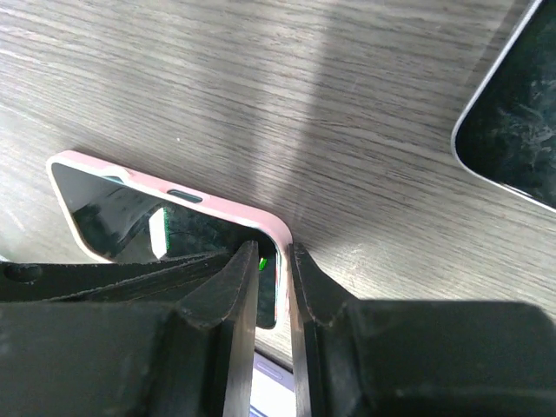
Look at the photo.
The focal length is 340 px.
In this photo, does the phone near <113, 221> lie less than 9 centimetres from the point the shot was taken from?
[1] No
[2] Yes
[1]
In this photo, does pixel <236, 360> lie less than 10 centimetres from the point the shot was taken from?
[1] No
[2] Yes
[2]
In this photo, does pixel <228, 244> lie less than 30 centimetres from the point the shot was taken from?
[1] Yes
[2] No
[1]
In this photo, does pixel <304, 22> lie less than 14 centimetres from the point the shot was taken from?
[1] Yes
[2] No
[1]
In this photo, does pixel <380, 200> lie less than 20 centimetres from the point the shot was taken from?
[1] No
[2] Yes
[2]
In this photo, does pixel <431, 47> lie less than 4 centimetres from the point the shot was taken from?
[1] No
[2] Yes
[1]
